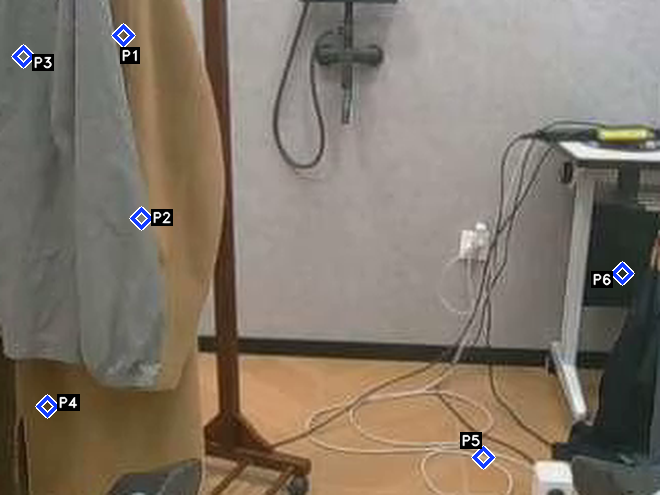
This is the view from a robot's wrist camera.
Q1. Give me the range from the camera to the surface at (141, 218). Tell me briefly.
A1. That's 35.4 inches.

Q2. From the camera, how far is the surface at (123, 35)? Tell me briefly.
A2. About 37.1 inches.

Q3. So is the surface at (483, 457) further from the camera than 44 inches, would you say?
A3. yep

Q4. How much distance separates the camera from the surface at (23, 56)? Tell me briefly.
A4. Its depth is about 36.7 inches.

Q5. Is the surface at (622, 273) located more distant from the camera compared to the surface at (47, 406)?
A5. yep

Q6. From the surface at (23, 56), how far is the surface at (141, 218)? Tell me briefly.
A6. My estimate is 9.3 inches.

